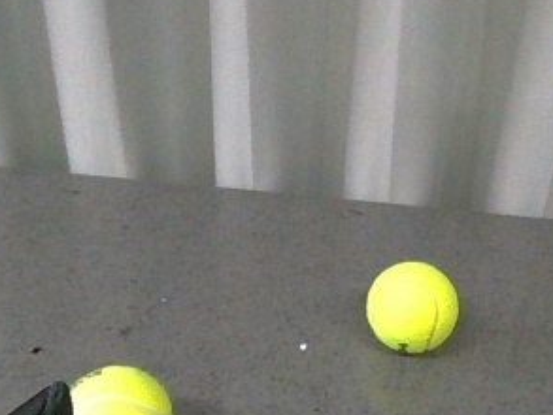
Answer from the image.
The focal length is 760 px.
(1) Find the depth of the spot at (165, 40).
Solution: 28.7 in
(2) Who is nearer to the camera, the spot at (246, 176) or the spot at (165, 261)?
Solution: The spot at (165, 261)
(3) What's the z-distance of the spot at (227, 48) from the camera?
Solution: 28.1 in
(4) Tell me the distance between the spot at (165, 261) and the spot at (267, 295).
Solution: 4.0 in
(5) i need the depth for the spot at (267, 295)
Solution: 24.0 in
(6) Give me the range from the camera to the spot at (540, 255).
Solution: 27.2 in
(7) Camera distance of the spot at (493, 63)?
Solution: 27.2 in
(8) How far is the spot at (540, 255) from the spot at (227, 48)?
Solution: 13.7 in
